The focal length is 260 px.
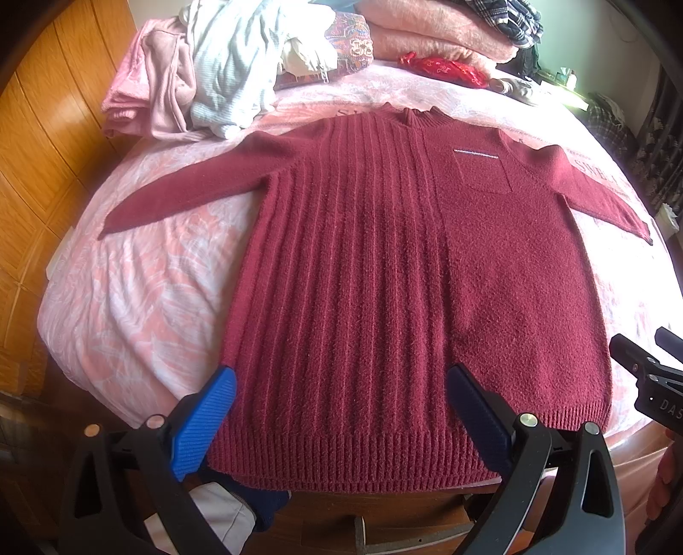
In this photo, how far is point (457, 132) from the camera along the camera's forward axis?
0.39 meters

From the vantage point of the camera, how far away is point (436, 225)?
0.30m

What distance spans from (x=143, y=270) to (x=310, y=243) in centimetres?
27.3

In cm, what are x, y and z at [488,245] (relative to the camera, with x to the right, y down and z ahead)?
(18.2, -5.4, 28.3)

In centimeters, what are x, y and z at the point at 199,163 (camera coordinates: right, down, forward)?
(-28.5, -25.5, 42.9)

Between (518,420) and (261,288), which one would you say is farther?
(261,288)

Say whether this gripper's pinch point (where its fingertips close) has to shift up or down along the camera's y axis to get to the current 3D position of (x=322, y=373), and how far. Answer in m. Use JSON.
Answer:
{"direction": "down", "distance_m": 0.042}

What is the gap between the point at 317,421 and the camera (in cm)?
21.1

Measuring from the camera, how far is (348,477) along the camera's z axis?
0.609 feet

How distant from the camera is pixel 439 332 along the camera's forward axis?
0.815 ft

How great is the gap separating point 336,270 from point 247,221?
152 mm

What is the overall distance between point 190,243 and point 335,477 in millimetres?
345

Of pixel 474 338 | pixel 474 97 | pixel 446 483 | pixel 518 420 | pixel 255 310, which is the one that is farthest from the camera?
pixel 474 97

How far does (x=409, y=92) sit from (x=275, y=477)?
0.79m

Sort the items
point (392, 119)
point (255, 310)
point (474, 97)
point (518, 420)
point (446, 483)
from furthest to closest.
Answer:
point (474, 97)
point (392, 119)
point (255, 310)
point (446, 483)
point (518, 420)

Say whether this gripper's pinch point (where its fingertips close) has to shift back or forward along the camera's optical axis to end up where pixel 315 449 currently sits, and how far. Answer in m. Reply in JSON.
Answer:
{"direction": "forward", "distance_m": 0.068}

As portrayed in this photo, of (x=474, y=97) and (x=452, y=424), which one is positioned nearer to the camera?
(x=452, y=424)

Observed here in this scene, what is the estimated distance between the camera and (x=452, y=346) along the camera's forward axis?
0.24 m

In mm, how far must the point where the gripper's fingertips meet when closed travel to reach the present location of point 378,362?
117

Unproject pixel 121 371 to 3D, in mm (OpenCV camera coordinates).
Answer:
(-291, 108, 244)

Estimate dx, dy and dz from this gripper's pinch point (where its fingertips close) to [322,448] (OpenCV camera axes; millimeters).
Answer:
(-16, 103, 69)

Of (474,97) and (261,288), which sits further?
(474,97)

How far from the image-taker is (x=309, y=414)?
21.5 cm

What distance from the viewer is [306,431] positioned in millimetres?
206

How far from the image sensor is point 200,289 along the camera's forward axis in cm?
29.5

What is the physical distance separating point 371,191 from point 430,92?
0.48 m

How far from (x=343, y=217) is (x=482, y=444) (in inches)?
11.39
